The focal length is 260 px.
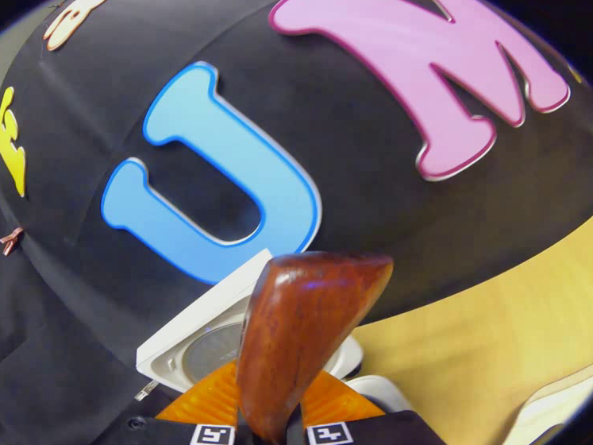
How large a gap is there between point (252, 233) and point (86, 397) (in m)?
0.690

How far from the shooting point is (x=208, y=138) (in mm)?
260

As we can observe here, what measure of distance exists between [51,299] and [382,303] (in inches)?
34.45

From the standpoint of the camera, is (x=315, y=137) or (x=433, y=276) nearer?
(x=315, y=137)

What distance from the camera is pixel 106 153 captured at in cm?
27.6

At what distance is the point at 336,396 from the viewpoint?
0.277ft

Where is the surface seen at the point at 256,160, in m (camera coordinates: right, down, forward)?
(-0.042, -0.079, 0.273)

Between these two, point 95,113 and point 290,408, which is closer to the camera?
point 290,408

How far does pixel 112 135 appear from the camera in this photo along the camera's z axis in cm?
26.1

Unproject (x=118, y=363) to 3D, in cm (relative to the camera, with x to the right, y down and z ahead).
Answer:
(-51.3, 46.5, 50.5)

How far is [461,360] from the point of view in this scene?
31.8cm

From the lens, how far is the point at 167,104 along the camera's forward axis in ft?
0.773

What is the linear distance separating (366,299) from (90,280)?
0.624 metres

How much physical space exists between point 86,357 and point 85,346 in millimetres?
37

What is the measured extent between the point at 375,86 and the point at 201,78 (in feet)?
0.584

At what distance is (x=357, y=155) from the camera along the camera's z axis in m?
0.267

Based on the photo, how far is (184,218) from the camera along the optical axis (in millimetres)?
327

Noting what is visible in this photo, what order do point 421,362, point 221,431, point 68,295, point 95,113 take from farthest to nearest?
point 68,295 > point 421,362 > point 95,113 > point 221,431

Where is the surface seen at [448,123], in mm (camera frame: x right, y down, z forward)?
(171, -126, 225)

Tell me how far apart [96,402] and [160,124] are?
2.514 feet

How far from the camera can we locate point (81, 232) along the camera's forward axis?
0.359 metres

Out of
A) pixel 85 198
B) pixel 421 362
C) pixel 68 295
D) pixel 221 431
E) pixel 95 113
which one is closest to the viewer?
pixel 221 431

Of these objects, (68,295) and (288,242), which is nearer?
(288,242)
